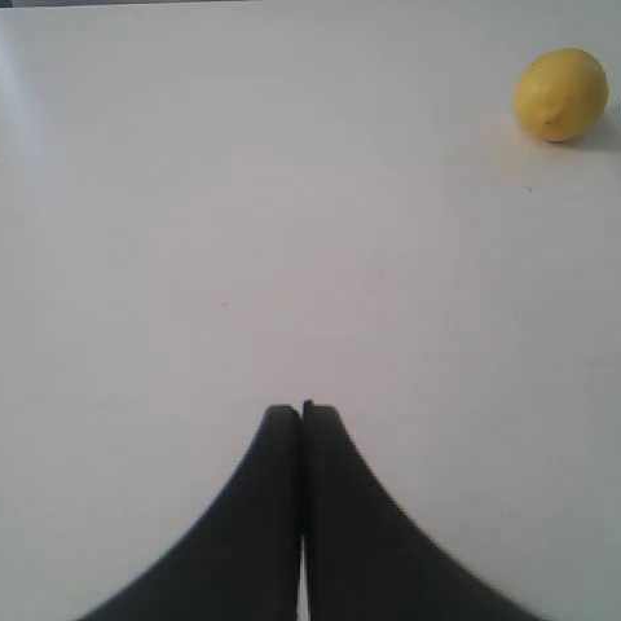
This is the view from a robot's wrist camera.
What's the fingertip-to-target distance if the target is the lemon?
Answer: 0.326 metres.
